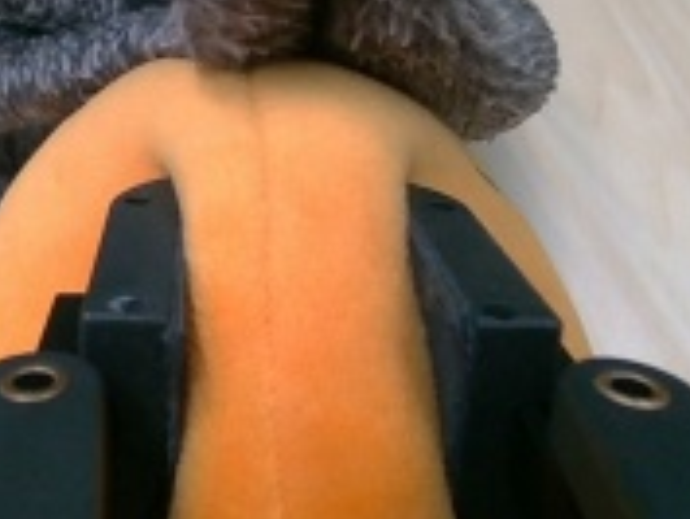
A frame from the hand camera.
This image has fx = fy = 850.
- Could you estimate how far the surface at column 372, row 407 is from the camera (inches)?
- 3.1 in
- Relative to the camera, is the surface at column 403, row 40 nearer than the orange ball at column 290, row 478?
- no
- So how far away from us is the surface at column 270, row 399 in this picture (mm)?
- 78 mm
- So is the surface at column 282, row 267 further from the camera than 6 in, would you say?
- no
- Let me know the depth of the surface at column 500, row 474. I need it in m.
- 0.081 m
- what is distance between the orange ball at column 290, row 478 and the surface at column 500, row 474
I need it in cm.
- 1.9 cm
